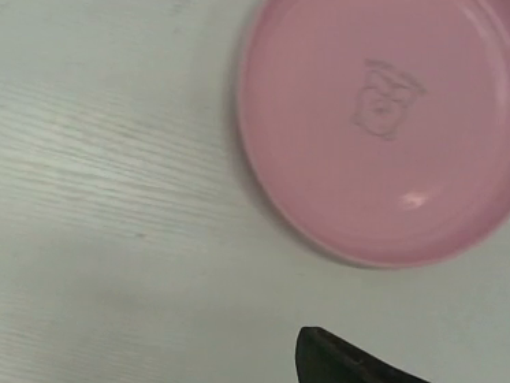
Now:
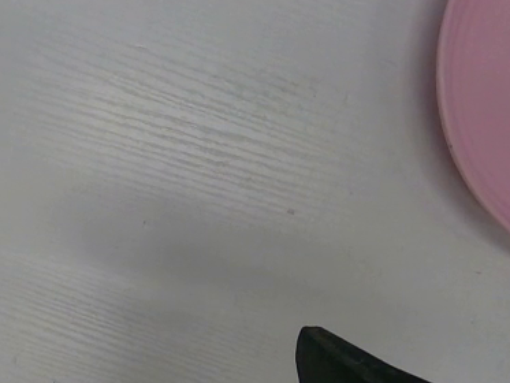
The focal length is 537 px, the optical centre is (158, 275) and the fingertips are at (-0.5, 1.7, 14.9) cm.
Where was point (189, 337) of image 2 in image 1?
[64, 350]
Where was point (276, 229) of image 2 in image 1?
[131, 251]
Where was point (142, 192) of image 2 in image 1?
[11, 227]
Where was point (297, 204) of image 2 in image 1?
[145, 229]
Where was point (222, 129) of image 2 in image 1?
[75, 170]
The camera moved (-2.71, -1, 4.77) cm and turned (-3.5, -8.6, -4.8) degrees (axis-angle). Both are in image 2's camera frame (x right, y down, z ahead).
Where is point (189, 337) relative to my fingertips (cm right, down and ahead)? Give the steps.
Match in image 1: (64, 350)
Lens distortion: small
Corrected for the turn = (64, 350) rotated by (3.5, 8.6, 4.8) degrees = (141, 311)
Disparity in x = 141 - 189 = -48 px
Pixels from centre = 141 - 158 = -17 px
Depth = (focal length · move right - pixels from centre · move ahead) / disparity = (537 · (-2.71) - (-17) · 4.77) / (-48) = (-1455.27 - (-81.09)) / (-48) = -1374.18 / (-48) = 28.6 cm
Right of the camera = (x - centre x) · depth / focal length = (189 - 158) · 28.6 / 537 = 1.7 cm
Down from the camera = (y - centre y) · depth / focal length = (337 - 275) · 28.6 / 537 = 3.3 cm
From the fingertips = (right, down, depth) - fingertips = (1.7, 3.3, 28.6) - (-0.5, 1.7, 14.9) = (2.2, 1.6, 13.7) cm
Would closing now pinch that exact spot? no
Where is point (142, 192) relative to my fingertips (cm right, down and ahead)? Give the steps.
Match in image 1: (11, 227)
Lens distortion: small
Corrected for the turn = (11, 227) rotated by (3.5, 8.6, 4.8) degrees = (100, 187)
Disparity in x = 100 - 142 = -42 px
Pixels from centre = 100 - 158 = -58 px
Depth = (focal length · move right - pixels from centre · move ahead) / disparity = (537 · (-2.71) - (-58) · 4.77) / (-42) = (-1455.27 - (-276.66)) / (-42) = -1178.61 / (-42) = 28.1 cm
Right of the camera = (x - centre x) · depth / focal length = (142 - 158) · 28.1 / 537 = -0.8 cm
Down from the camera = (y - centre y) · depth / focal length = (192 - 275) · 28.1 / 537 = -4.3 cm
From the fingertips = (right, down, depth) - fingertips = (-0.8, -4.3, 28.1) - (-0.5, 1.7, 14.9) = (-0.3, -6.0, 13.2) cm
Would closing now pinch that exact spot? no
